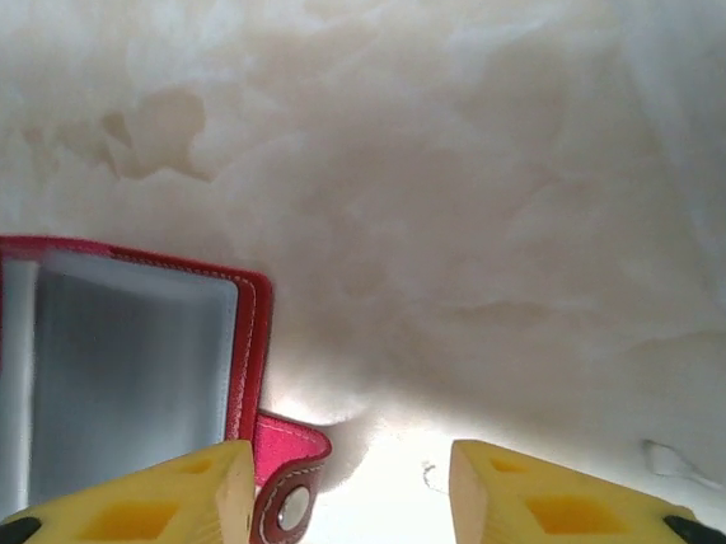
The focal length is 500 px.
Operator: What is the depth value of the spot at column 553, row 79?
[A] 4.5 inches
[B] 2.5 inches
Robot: A
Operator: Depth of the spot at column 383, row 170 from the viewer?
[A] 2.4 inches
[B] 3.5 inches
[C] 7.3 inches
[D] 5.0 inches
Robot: D
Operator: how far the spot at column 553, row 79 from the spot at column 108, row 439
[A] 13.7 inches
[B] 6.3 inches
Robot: B
